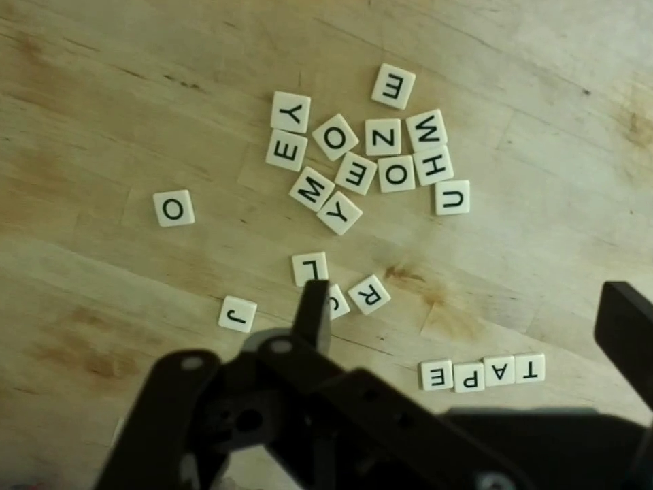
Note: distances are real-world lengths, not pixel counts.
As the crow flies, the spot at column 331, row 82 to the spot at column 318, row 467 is 20.7 centimetres.
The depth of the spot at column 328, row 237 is 28.3 centimetres.
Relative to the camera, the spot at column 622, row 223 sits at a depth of 27.6 centimetres.
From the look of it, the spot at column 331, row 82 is 26.1 centimetres from the camera.
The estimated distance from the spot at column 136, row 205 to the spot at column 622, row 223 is 27.5 centimetres.
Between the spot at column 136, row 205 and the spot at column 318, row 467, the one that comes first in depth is the spot at column 318, row 467.
